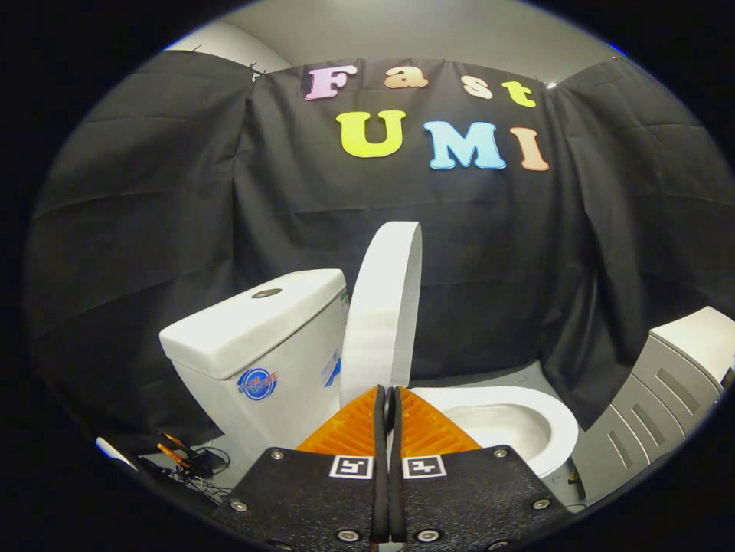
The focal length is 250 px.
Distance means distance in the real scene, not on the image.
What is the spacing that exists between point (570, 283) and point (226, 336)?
1344mm

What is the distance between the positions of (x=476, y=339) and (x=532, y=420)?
2.457ft

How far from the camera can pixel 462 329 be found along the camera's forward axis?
1.07 meters

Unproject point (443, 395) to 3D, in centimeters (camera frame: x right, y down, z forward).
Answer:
(15.8, 29.4, 46.5)

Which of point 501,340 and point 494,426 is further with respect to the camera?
point 501,340

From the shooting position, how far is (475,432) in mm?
414

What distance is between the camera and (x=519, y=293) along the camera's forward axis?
1.03m

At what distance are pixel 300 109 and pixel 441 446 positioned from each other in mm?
1464

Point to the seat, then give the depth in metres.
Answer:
(509, 425), 0.384 metres

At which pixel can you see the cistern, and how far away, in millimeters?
[256, 337], 228 millimeters

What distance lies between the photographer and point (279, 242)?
105.9 centimetres

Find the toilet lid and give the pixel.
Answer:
(382, 307)

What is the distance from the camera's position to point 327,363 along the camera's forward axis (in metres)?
0.37

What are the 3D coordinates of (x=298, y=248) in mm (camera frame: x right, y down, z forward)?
(-308, -138, 1076)

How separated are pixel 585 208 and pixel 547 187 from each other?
0.24m

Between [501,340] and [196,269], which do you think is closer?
[196,269]

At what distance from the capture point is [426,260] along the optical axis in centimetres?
105.0

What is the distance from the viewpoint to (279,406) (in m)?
0.24

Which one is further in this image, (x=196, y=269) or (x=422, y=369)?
(x=422, y=369)

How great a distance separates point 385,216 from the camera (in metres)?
1.04
